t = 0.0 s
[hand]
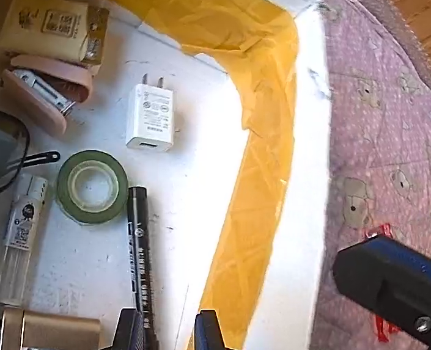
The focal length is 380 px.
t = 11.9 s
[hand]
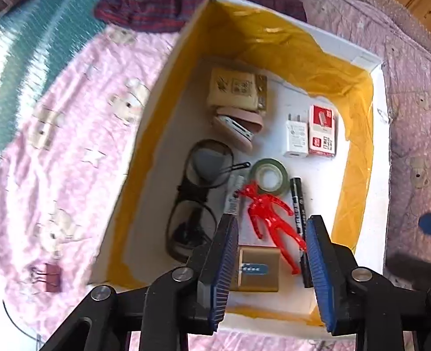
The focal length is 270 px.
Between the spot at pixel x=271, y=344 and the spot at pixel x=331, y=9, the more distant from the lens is the spot at pixel x=331, y=9.
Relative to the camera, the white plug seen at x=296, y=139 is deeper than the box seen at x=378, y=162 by 0.096 m.
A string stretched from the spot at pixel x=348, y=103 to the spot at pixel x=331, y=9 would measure 0.275 m.
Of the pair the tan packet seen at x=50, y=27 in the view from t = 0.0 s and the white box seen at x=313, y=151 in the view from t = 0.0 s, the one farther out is the tan packet.
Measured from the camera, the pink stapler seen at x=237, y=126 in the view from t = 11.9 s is 0.329 m away.
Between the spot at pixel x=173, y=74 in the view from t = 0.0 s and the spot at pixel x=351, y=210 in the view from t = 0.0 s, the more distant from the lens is the spot at pixel x=351, y=210 in the view from t = 0.0 s.
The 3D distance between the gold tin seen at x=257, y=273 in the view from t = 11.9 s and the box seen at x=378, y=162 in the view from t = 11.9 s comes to 0.164 m.
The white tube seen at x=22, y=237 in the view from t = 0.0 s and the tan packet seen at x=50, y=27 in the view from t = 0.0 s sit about 0.147 m from each other.
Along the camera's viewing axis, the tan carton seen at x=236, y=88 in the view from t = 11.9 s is 0.337 m out.
